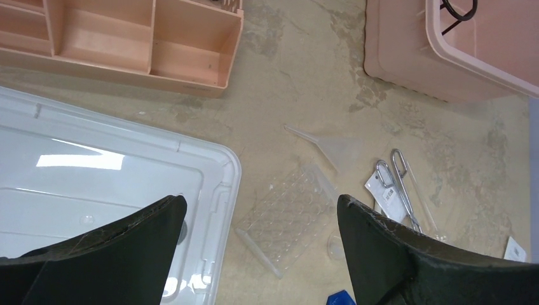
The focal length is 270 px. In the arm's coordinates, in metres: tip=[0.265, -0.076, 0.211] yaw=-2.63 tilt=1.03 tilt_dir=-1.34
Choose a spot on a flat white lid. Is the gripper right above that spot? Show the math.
Flat white lid: pixel (95, 183)
Going straight down, the gripper lands at: (196, 196)
Offset right in the image: about -0.104 m
Offset up in the image: about 0.013 m
Image right, in the arm's axes = (cos(yaw), sin(yaw)) = (cos(-2.63), sin(-2.63)) = (-0.872, -0.490)
Image up, in the arm's axes = (-sin(yaw), cos(yaw)) = (0.490, -0.872)
Move = offset right * image right + offset up * image up = -0.104 * (-0.872, -0.490) + 0.013 * (0.490, -0.872) = (0.097, 0.040) m
Target = tip + move = (0.265, -0.076) + (0.097, 0.040) = (0.362, -0.036) m
Distance to move = sqrt(0.097^2 + 0.040^2) = 0.105 m
Lined up (within 0.02 m)? 0.105 >= 0.02, so no
